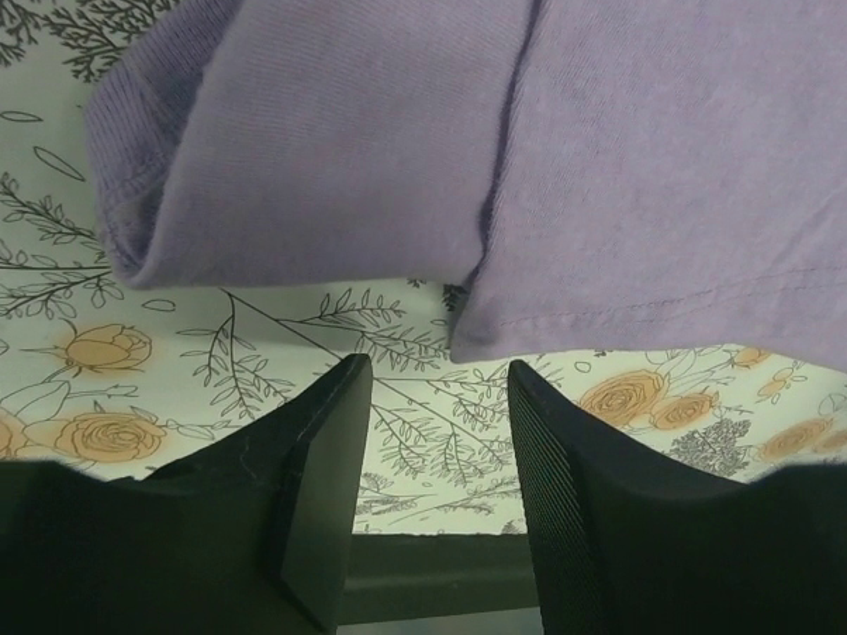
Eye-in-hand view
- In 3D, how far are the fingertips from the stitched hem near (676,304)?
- Around 8 centimetres to the stitched hem near (676,304).
